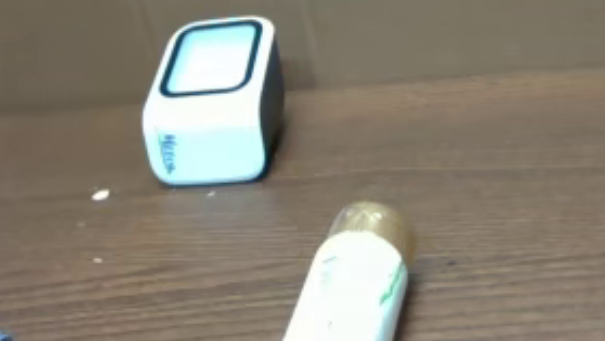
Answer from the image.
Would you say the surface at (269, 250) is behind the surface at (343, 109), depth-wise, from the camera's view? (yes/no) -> no
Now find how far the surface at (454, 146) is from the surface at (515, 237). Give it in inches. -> 5 inches
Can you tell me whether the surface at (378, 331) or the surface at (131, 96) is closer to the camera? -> the surface at (378, 331)
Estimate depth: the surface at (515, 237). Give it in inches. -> 16 inches
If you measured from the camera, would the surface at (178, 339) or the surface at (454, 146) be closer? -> the surface at (178, 339)
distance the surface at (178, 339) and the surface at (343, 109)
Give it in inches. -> 11 inches
